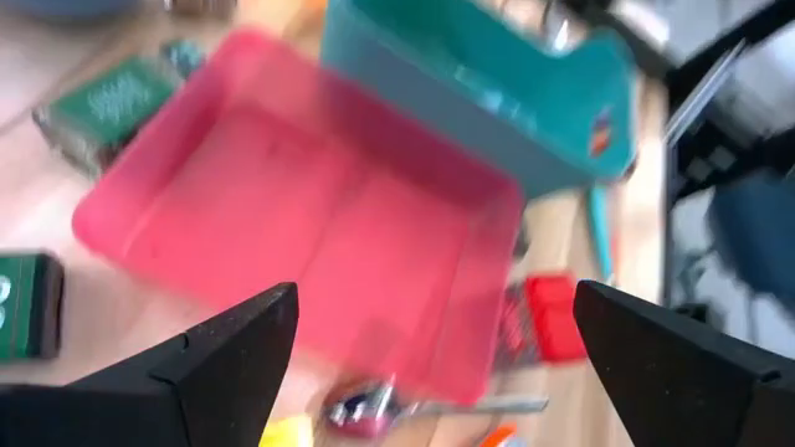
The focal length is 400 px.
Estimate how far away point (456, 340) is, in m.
0.314
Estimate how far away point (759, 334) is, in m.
1.923
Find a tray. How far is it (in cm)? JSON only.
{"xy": [311, 236], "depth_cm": 31.7}
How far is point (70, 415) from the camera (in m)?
0.042
